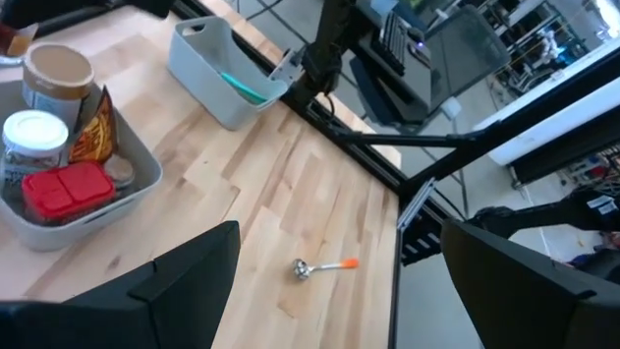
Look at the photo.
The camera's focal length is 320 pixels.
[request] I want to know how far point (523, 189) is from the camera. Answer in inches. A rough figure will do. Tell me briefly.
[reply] About 169 in from the camera.
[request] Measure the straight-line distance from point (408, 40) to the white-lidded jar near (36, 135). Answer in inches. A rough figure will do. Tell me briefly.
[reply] Close to 55 in.
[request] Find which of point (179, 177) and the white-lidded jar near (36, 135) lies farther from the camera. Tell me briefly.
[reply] Point (179, 177) is deeper.
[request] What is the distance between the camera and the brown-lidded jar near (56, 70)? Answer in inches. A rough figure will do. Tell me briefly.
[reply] Depth: 13 in.
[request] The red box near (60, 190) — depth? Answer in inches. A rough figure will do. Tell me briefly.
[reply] That's 12 in.
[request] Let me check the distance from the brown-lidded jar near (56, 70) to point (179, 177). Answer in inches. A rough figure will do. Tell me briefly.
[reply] Estimated: 8 in.
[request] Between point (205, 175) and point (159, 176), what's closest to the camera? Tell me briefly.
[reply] The nearer one is point (159, 176).
